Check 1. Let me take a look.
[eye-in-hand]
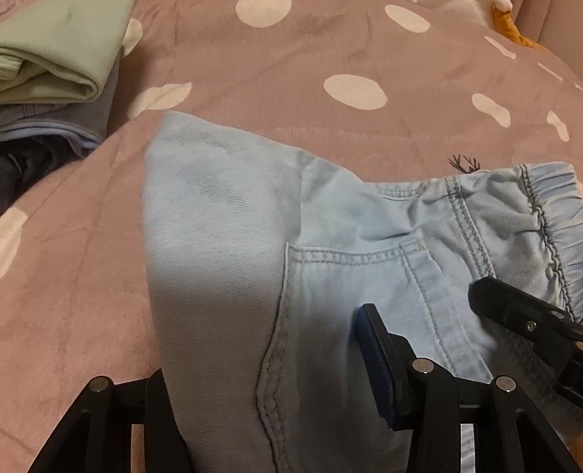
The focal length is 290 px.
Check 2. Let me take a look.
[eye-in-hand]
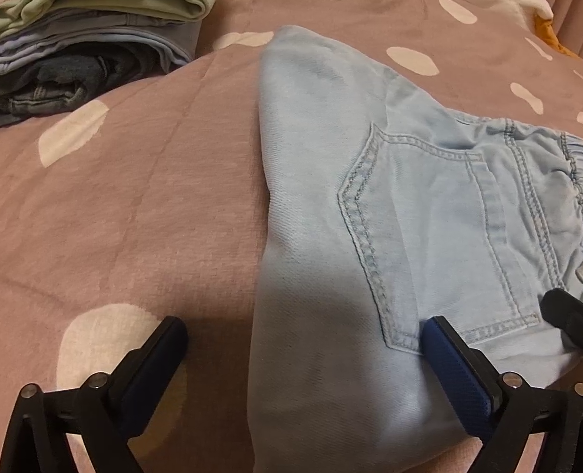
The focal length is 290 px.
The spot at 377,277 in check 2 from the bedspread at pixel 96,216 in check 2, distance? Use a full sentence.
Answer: Measured in 3D, the distance from the spot at 377,277 in check 2 to the bedspread at pixel 96,216 in check 2 is 14.0 centimetres.
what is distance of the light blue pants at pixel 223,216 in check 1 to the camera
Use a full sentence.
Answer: Along the camera's viewing axis, the light blue pants at pixel 223,216 in check 1 is 9.2 centimetres out.
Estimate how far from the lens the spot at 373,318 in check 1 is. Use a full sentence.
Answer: The photo places the spot at 373,318 in check 1 at a depth of 10.3 centimetres.
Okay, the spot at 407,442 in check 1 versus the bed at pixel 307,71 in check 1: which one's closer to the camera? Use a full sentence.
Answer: In the depth comparison of the spot at 407,442 in check 1 and the bed at pixel 307,71 in check 1, the closer one is the spot at 407,442 in check 1.
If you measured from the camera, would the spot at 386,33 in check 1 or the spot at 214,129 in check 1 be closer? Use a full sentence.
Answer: From the camera's viewpoint, the closer of the spot at 386,33 in check 1 and the spot at 214,129 in check 1 is the spot at 214,129 in check 1.
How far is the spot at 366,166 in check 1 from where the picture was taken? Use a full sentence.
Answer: The distance between the camera and the spot at 366,166 in check 1 comes out to 19.4 centimetres.
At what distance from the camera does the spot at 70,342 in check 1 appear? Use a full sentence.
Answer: Judging by eye, the spot at 70,342 in check 1 is 10.9 centimetres from the camera.
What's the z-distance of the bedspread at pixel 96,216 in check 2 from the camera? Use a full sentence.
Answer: The distance between the camera and the bedspread at pixel 96,216 in check 2 comes out to 12.9 centimetres.
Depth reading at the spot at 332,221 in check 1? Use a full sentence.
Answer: The spot at 332,221 in check 1 sits 12.5 centimetres from the camera.
